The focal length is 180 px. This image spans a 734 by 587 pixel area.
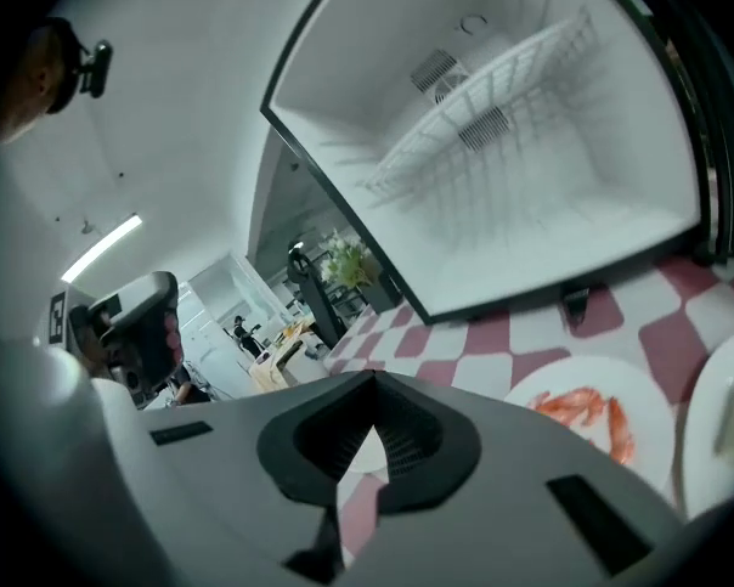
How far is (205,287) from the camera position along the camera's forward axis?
2.49 metres

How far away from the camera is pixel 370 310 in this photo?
2.184ft

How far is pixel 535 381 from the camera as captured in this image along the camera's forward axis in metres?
0.13

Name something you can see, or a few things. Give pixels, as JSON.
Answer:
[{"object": "white wire shelf", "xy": [497, 106]}]

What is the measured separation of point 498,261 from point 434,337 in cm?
16.7

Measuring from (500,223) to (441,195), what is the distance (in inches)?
5.37

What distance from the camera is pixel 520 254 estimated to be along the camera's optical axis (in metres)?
0.22

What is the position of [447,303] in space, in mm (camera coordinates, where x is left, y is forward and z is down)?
(-124, 268, 15)

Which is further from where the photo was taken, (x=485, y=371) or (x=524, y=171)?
(x=524, y=171)

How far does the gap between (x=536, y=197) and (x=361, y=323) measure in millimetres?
574

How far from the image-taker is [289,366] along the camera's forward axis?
402mm

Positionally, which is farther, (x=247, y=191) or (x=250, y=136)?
(x=247, y=191)

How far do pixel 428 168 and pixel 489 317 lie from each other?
0.31 m

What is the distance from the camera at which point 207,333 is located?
2358 mm

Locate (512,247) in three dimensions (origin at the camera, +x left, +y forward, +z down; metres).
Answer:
(-0.233, 0.242, -0.073)

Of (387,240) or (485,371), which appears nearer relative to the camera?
(485,371)

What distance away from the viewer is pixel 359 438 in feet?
0.29

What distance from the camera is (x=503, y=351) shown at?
192mm
